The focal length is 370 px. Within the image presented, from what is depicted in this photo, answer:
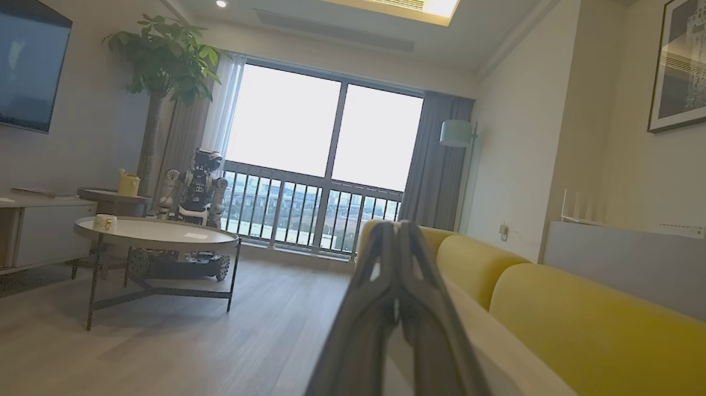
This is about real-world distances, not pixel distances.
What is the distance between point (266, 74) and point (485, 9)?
2316 mm

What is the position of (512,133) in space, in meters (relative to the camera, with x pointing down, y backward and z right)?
(-0.462, -2.488, 1.131)

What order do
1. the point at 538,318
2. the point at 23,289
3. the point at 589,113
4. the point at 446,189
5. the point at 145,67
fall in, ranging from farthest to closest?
the point at 446,189 > the point at 145,67 > the point at 23,289 > the point at 589,113 > the point at 538,318

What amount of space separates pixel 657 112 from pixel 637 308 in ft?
3.457

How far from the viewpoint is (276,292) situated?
2.838 metres

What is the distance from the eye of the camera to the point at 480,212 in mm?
2908

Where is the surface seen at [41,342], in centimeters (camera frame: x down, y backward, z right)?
(61.3, -165.4, -131.5)

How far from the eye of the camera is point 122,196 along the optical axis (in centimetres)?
256.1

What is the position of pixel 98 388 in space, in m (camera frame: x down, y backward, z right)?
(0.686, -1.407, -0.909)

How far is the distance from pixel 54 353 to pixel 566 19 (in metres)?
2.982

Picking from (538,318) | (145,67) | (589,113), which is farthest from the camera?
(145,67)

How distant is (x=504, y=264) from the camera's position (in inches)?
65.53

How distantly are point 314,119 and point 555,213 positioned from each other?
2.660 metres

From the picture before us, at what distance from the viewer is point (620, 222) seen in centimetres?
159.5

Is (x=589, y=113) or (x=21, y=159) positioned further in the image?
(x=21, y=159)

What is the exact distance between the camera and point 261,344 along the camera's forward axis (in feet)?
6.423

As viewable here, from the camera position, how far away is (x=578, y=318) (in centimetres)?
100.8

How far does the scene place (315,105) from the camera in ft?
12.641

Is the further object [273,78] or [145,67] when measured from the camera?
[273,78]

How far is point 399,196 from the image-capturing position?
3789 mm

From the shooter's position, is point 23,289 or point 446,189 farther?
point 446,189

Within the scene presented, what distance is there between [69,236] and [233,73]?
84.49 inches

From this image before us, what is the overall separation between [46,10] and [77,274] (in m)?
1.628
